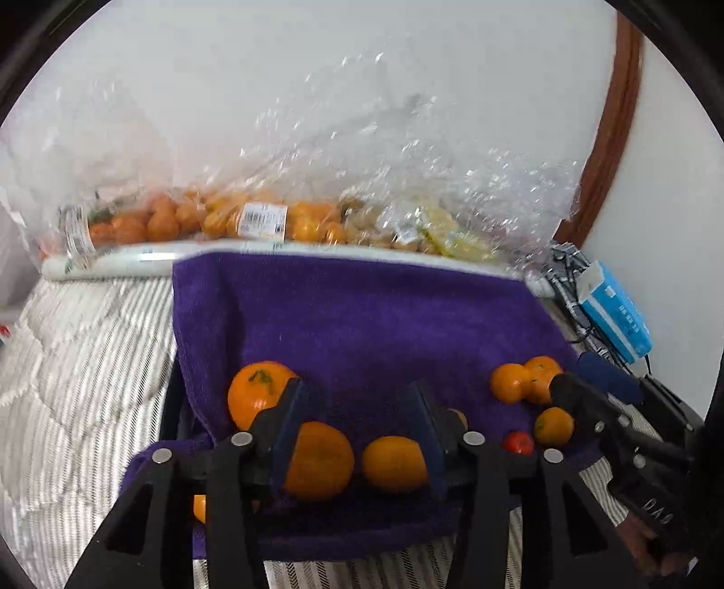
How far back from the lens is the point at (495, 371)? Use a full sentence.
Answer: The depth of the point at (495, 371) is 20.0 centimeters.
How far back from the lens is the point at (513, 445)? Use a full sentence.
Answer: The depth of the point at (513, 445) is 15.3 centimeters.
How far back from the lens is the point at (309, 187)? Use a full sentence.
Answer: The depth of the point at (309, 187) is 28.9 centimeters.
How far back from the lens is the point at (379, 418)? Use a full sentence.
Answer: The depth of the point at (379, 418) is 17.1 centimeters.
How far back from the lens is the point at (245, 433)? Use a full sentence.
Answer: The depth of the point at (245, 433) is 7.8 centimeters.
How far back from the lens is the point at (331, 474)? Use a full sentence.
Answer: The depth of the point at (331, 474) is 11.4 centimeters.
